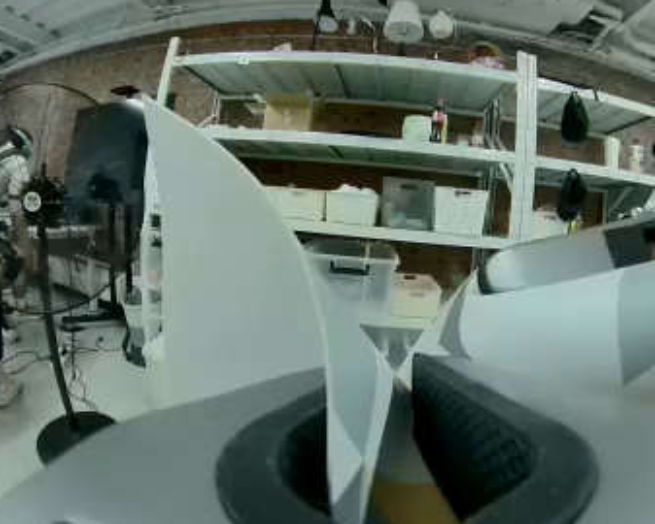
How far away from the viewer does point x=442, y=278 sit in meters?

1.89 meters

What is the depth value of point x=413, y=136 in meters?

1.46 meters

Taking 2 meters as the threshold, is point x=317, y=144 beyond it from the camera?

no

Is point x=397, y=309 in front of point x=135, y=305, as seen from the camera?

yes

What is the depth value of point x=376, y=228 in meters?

1.39 meters

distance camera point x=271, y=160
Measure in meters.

2.02 meters

